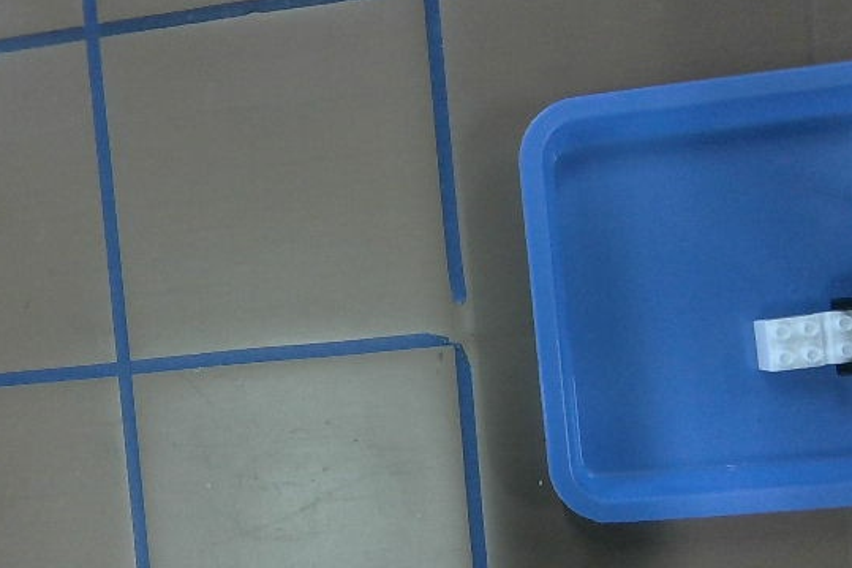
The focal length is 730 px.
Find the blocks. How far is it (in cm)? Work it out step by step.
Pixel: (806, 342)
Edges: (808, 314), (815, 368)
Size in the image = √((815 - 808)² + (368 - 314)²) = 54 px
Real size ≈ 3.3 cm
Distance = focal length × real size / size in the image = 730 × 3.3 / 54 = 44.6 cm
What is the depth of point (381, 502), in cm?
50.8
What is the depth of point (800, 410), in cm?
47.1
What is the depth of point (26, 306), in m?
0.54
